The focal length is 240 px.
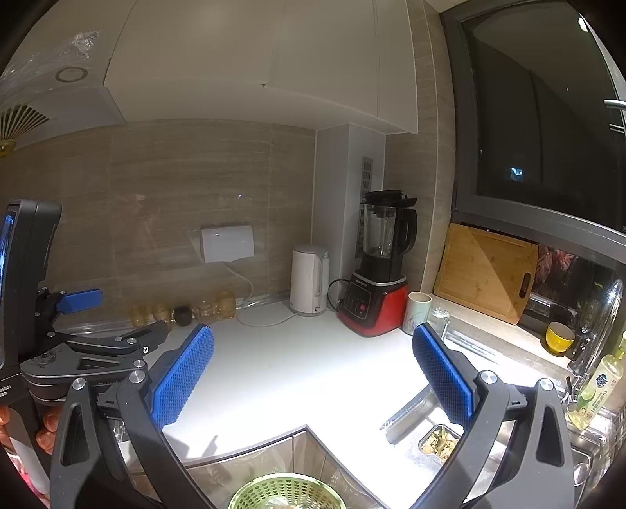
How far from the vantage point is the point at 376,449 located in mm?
363

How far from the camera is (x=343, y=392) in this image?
0.534m

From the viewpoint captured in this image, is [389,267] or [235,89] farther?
[389,267]

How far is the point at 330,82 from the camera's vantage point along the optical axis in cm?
50.0

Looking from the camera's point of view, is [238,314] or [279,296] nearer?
[238,314]

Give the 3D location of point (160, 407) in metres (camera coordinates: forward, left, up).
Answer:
(0.064, 0.056, -0.056)

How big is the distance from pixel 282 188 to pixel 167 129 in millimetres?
492

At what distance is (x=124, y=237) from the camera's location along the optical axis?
62.1cm

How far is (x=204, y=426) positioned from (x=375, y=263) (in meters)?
0.676

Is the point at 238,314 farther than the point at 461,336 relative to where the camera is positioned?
Yes

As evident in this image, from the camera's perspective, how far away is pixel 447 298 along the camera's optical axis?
2.773 ft

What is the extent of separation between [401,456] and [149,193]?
984 millimetres

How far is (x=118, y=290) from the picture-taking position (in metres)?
0.640

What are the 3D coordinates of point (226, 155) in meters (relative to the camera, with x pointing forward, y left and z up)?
(0.750, 0.297, 0.355)

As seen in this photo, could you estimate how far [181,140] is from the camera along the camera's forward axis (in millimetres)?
645

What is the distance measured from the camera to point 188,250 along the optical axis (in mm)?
765

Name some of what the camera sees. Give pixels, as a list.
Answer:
- yellow bowl [560,336]
- tap [604,324]
- green basket [286,491]

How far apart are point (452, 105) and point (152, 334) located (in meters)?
1.094
